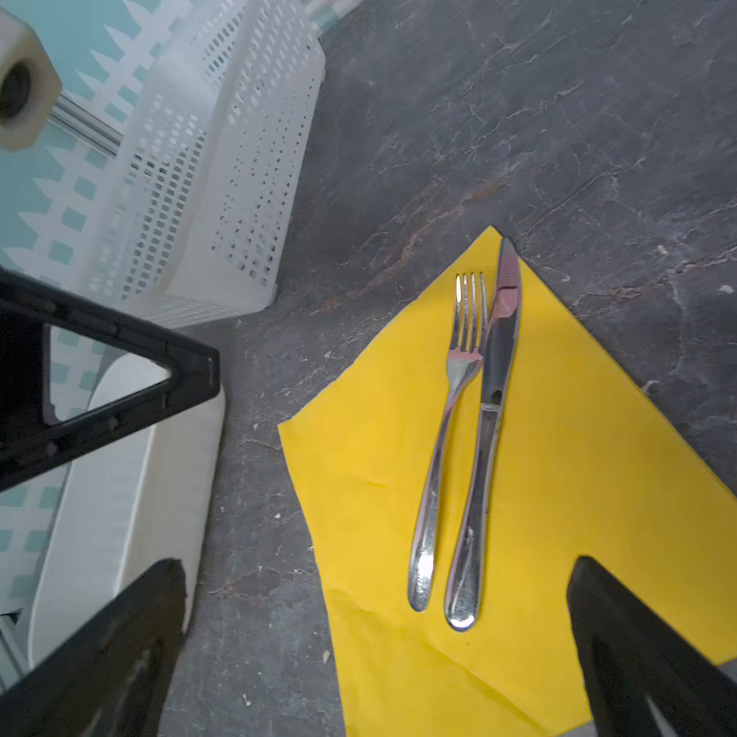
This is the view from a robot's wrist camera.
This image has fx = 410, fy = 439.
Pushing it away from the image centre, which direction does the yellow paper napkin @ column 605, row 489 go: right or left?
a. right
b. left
a

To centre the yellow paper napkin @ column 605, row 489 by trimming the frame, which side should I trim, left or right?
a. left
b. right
a

